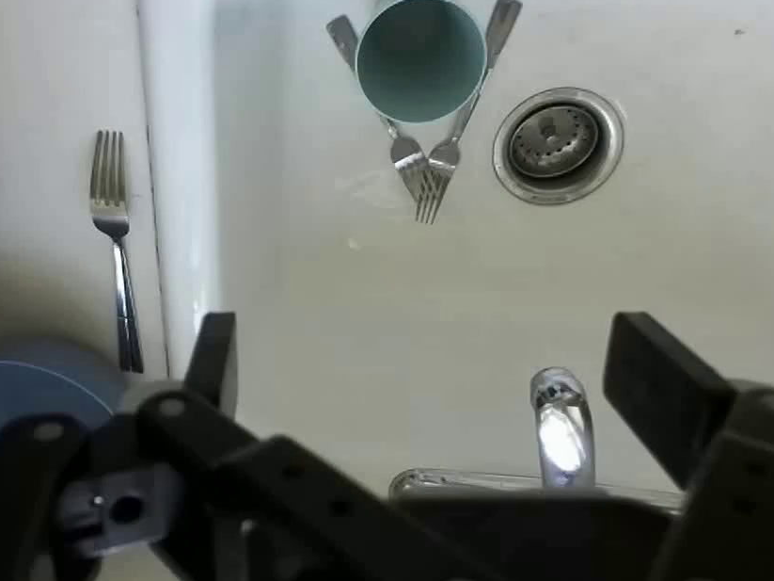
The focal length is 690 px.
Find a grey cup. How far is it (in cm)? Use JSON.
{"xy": [422, 56], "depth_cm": 55.8}
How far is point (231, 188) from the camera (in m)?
0.522
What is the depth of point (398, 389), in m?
0.596
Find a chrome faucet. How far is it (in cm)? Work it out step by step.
Pixel: (563, 431)
Opposite edges: (536, 432), (591, 425)
Size in pixels = √((591 − 536)² + (432 − 425)²) = 55 px
Actual size ≈ 2.6 cm
Distance = focal length × actual size / size in pixels = 690 × 2.6 / 55 = 32.6 cm
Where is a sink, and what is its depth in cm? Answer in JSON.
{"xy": [326, 290], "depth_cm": 68.3}
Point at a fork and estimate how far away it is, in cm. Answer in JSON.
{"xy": [116, 234], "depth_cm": 49.3}
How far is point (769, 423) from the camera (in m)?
0.111
